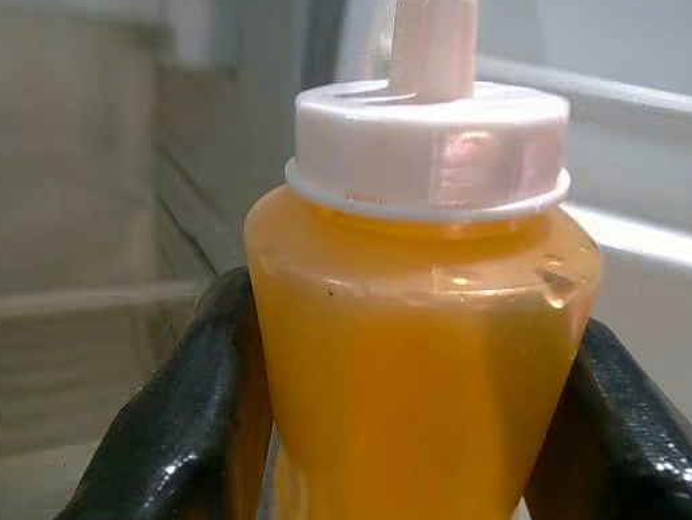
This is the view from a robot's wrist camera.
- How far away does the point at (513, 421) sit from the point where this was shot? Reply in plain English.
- The point at (513, 421) appears at a camera distance of 6.4 centimetres.
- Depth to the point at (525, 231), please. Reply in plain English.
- The estimated depth of the point at (525, 231) from the camera is 6.5 centimetres.
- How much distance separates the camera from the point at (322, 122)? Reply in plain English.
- From the viewpoint of this photo, the point at (322, 122) is 6.2 centimetres away.
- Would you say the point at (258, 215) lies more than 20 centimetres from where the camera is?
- No
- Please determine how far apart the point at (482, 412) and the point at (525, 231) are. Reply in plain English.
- A straight line from the point at (482, 412) to the point at (525, 231) would be 2.2 centimetres long.
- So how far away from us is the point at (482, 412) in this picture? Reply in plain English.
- The camera is separated from the point at (482, 412) by 6.2 centimetres.
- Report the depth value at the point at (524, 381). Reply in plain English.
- Relative to the camera, the point at (524, 381) sits at a depth of 6.2 centimetres.
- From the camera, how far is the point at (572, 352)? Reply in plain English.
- The depth of the point at (572, 352) is 6.5 centimetres.
